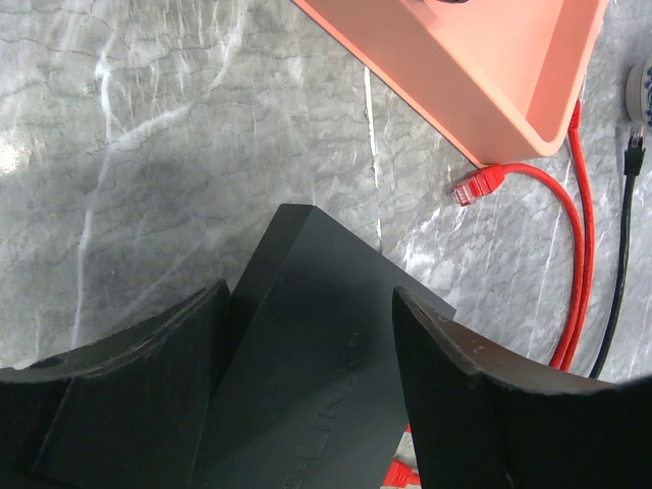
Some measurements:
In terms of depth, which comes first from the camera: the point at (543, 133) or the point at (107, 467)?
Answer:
the point at (107, 467)
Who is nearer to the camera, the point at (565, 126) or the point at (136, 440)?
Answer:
the point at (136, 440)
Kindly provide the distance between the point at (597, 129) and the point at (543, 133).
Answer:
145 mm
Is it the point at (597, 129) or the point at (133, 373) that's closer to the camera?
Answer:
the point at (133, 373)
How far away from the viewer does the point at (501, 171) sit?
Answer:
226 mm
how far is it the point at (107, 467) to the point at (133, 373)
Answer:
17 mm
